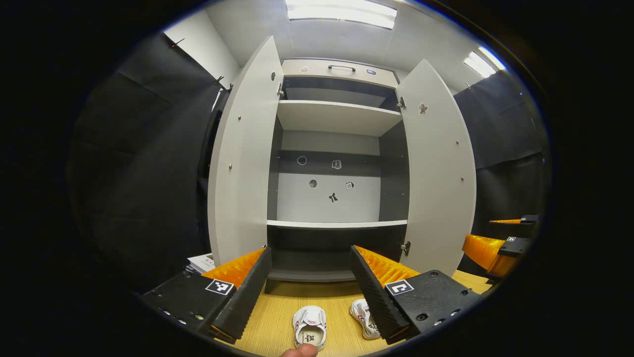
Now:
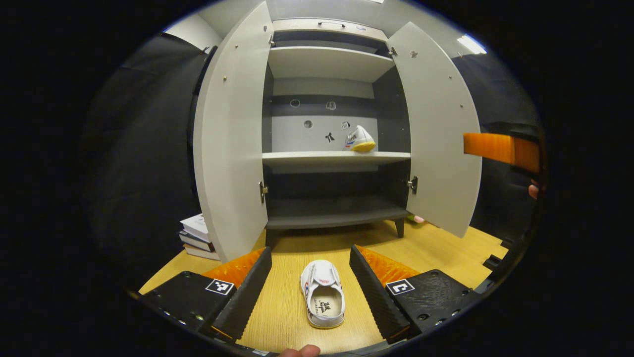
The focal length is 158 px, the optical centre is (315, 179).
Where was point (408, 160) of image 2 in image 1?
[404, 226]
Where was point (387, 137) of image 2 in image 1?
[388, 199]
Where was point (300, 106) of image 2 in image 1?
[306, 164]
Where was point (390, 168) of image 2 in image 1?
[387, 229]
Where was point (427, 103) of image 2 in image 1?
[429, 170]
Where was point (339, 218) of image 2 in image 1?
[333, 277]
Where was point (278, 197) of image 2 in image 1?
[279, 248]
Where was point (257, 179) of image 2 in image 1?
[261, 242]
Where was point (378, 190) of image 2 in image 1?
[376, 246]
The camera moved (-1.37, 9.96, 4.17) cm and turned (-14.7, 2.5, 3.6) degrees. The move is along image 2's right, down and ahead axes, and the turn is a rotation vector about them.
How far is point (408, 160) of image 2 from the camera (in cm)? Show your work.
Match in image 1: (404, 226)
Lens distortion: too large to triangulate
Depth: about 44.5 cm
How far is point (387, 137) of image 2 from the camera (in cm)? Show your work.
Match in image 1: (388, 199)
Lens distortion: too large to triangulate
Depth: about 56.3 cm
